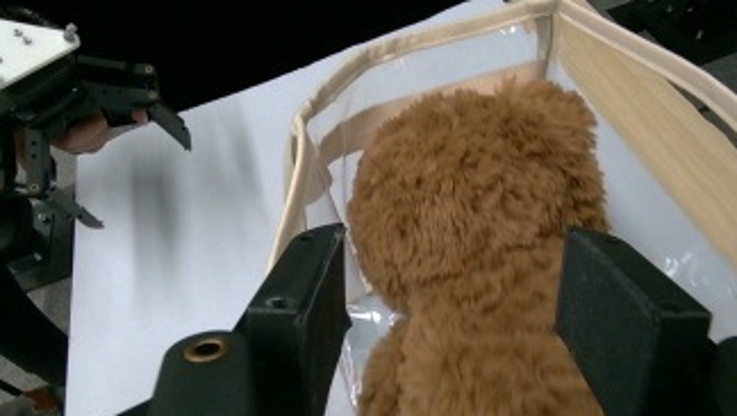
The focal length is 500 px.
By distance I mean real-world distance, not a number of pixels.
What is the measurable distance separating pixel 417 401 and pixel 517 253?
0.071 m

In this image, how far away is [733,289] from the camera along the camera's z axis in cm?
32.2

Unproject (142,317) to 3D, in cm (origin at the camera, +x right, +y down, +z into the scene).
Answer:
(-19.0, 9.2, 42.8)

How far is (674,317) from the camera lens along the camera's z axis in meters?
0.065

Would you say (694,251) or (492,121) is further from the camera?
(694,251)

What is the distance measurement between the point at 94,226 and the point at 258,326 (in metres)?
0.428

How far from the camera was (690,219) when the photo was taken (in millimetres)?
361

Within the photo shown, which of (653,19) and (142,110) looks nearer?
(142,110)

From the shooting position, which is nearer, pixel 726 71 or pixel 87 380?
pixel 87 380

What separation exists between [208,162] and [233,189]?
52 mm

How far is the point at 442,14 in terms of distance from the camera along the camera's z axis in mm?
561

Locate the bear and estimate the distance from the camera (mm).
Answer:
[481, 294], 194 mm

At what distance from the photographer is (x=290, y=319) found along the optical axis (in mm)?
71

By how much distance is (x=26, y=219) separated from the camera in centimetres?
49.1

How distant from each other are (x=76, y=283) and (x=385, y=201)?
368mm

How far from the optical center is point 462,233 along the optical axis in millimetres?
207

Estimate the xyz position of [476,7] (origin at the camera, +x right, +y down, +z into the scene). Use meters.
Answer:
(0.124, -0.228, 0.562)

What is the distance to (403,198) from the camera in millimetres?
223
